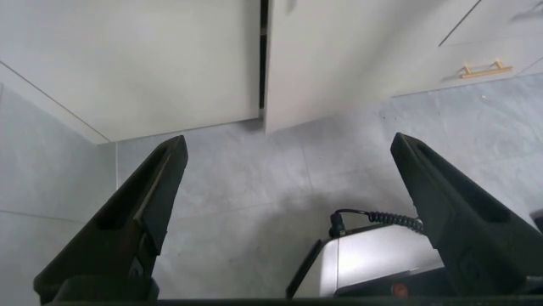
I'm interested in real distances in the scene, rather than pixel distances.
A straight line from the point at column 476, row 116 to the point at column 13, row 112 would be 125.3 centimetres long.
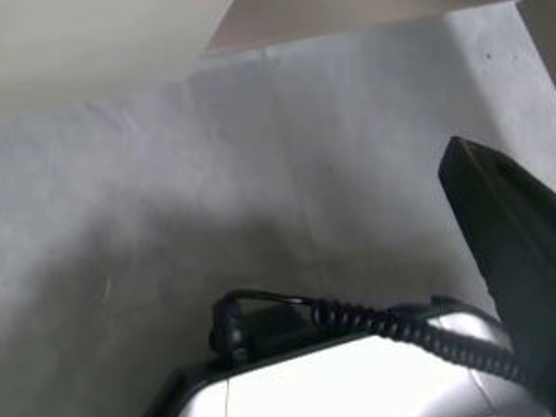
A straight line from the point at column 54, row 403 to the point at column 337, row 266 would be 35.4 centimetres long.
